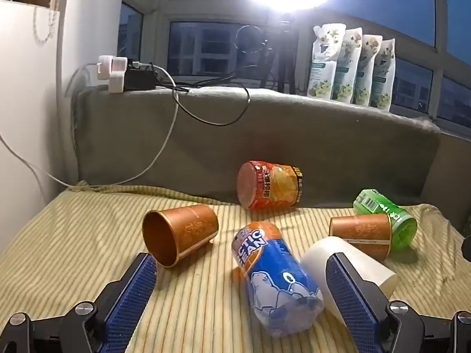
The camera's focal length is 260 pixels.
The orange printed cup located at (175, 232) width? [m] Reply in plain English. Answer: Best guess: 0.058 meters.
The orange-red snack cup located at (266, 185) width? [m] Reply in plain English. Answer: Best guess: 0.076 meters.
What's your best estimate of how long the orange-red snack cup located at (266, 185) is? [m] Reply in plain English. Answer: About 0.116 meters, I think.
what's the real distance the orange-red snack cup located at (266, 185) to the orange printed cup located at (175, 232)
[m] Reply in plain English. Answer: About 0.184 meters.
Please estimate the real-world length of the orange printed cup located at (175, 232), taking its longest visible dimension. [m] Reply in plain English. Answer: It measures roughly 0.101 meters.
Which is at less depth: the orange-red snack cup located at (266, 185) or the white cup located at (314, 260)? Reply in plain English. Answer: The white cup is nearer the lens.
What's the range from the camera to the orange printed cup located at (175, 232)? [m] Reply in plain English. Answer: Somewhere near 0.277 meters.
